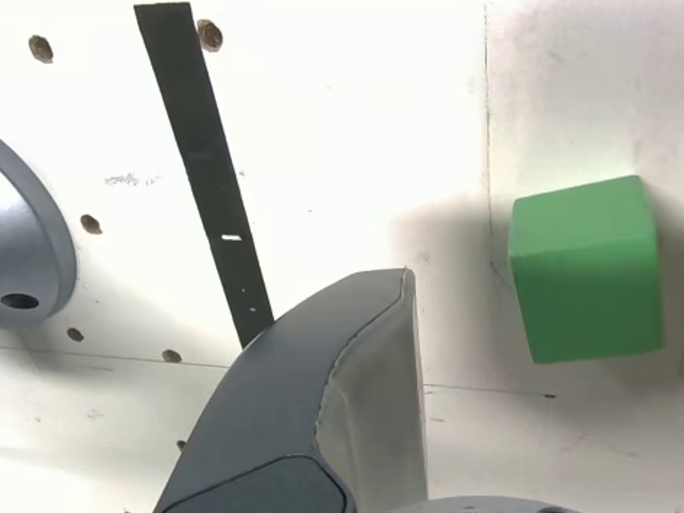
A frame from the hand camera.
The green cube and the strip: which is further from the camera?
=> Looks like the strip.
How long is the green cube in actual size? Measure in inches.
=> Somewhere around 2.2 inches.
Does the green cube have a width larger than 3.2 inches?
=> nope
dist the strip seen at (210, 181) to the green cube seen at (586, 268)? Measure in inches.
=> Estimated: 5.5 inches.
